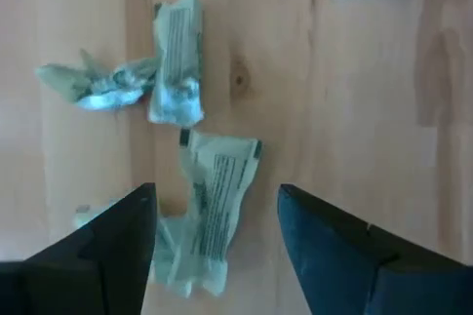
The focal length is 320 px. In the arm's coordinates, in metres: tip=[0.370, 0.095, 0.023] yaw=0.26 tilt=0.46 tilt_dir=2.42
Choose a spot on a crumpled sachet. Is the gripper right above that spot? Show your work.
Crumpled sachet: at (212, 208)
Where the gripper would land: (224, 193)
Gap right in the picture ≈ -0.006 m
Gap up in the picture ≈ -0.006 m
Picture right, in the arm's axes = (cos(yaw), sin(yaw)) = (cos(0.26), sin(0.26)) = (0.966, 0.257)
Picture up, in the arm's axes = (-sin(yaw), cos(yaw)) = (-0.257, 0.966)
Move = gap right × picture right + gap up × picture up = -0.006 × (0.966, 0.257) + (-0.006) × (-0.257, 0.966) = (-0.004, -0.007) m
Target = tip + move = (0.370, 0.095) + (-0.004, -0.007) = (0.366, 0.088) m
Distance to move = √((-0.004)² + (-0.007)²) = 0.008 m
Lined up (within 0.02 m)? 0.008 < 0.02, so yes
